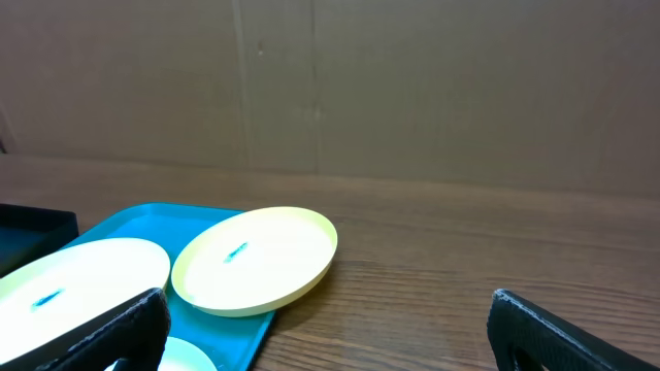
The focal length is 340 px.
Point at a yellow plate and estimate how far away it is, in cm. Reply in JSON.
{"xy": [255, 261], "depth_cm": 39.8}
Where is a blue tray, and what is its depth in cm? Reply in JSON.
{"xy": [166, 223], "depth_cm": 49.4}
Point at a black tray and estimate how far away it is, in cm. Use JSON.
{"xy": [33, 221], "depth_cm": 47.2}
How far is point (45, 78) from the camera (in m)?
0.73
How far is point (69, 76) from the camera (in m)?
0.72
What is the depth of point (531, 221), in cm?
47.9
